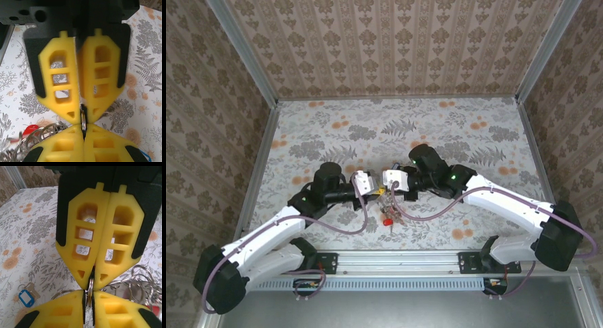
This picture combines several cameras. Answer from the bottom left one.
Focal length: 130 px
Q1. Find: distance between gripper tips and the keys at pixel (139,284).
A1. My estimate: 0.196 meters.

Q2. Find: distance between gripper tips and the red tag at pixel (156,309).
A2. My estimate: 0.201 meters.

